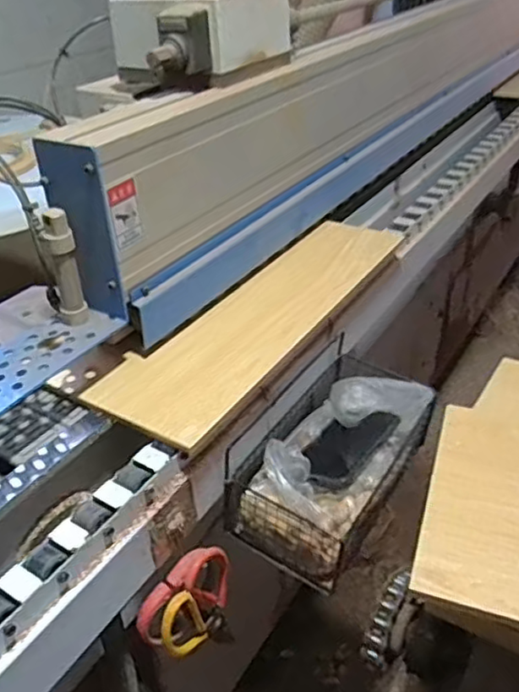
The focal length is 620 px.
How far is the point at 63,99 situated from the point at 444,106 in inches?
31.54

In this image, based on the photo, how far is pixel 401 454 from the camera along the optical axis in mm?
719

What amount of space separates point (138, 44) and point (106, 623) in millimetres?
629

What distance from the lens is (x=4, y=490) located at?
0.536 metres

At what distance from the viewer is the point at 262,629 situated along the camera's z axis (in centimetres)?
113.6

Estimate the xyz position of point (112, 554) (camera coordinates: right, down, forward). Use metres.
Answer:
(-0.121, 0.172, 0.511)

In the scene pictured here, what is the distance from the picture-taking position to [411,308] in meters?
1.474

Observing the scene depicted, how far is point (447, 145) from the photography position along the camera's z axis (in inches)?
54.89

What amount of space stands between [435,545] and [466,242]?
1.374m

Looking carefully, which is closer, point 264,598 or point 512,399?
point 512,399

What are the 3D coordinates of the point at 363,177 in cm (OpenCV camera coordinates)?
(17.1, -28.0, 103.1)

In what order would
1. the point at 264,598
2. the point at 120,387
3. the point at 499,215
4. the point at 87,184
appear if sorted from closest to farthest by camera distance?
the point at 87,184 < the point at 120,387 < the point at 264,598 < the point at 499,215

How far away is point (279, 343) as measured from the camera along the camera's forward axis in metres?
0.670

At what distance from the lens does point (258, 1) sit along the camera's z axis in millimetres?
678

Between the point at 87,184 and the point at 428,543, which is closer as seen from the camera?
the point at 428,543

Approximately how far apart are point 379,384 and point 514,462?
0.189 metres

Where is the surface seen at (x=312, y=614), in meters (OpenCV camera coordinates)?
(0.117, 0.597, 1.395)

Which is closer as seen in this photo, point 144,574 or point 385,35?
point 144,574

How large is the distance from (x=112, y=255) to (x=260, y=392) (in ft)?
0.674

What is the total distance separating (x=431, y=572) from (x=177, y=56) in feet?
1.799

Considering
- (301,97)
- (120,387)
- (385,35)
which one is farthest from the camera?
(385,35)

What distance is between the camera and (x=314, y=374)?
75.7 centimetres

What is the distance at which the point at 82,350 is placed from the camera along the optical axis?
0.584 meters
